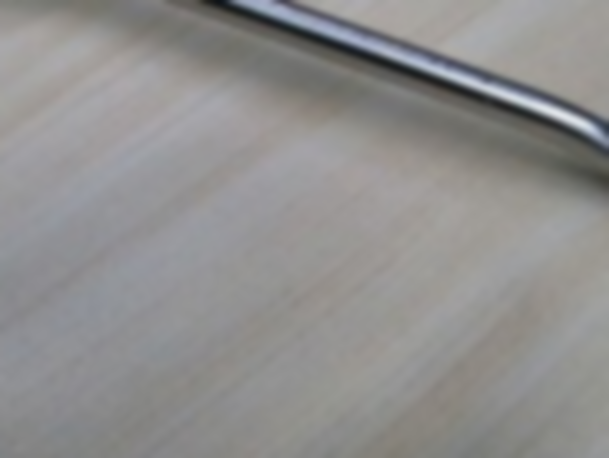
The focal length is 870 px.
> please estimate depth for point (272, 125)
15.1 centimetres from the camera.
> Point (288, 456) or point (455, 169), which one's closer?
Should be point (288, 456).
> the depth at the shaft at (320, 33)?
Looks like 15.4 centimetres.
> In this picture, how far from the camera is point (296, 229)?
Roughly 14.2 centimetres.
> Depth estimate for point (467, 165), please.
Somewhere near 15.6 centimetres.
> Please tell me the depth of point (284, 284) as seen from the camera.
13.7 centimetres.
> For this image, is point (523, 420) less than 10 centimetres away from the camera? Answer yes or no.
no
